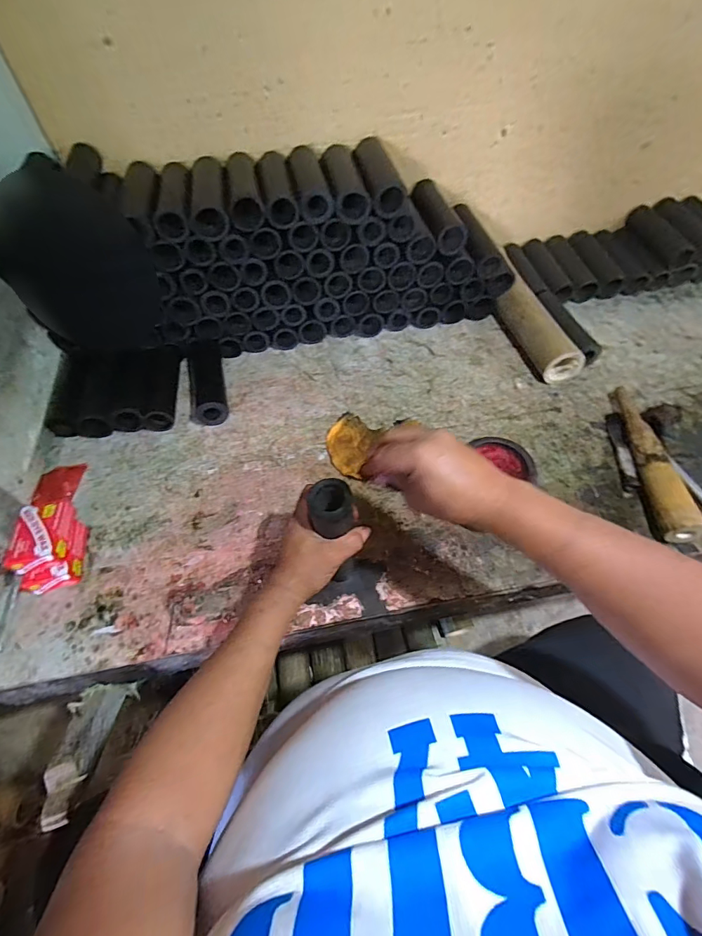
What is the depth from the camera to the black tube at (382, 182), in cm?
73.6
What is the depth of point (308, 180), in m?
0.706
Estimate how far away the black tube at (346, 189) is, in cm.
73.8
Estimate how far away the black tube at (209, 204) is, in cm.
71.6
